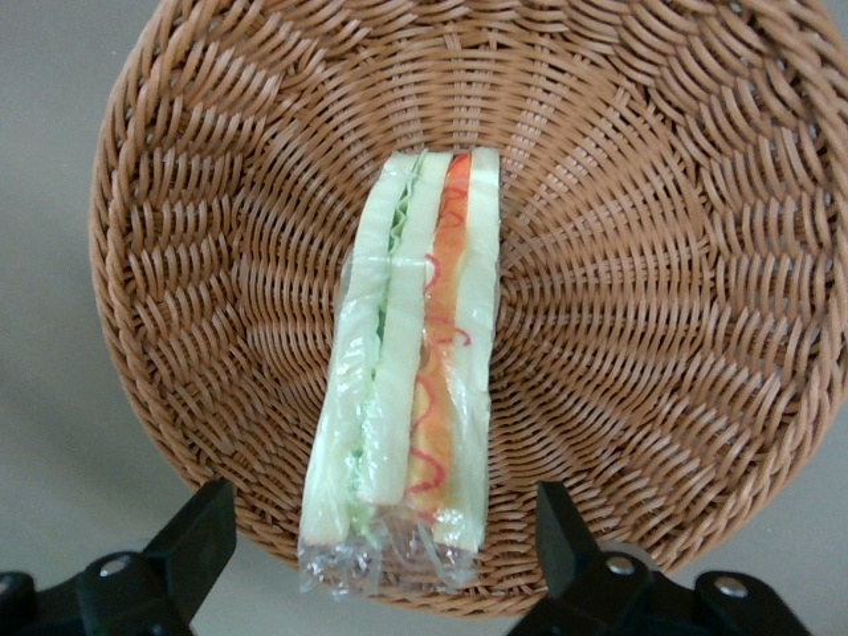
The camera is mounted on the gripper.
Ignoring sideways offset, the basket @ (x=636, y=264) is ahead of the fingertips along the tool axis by 0.07 metres.
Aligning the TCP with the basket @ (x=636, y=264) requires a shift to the right.
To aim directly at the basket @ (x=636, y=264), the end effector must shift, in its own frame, up.
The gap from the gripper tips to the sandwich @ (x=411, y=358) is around 0.04 metres.
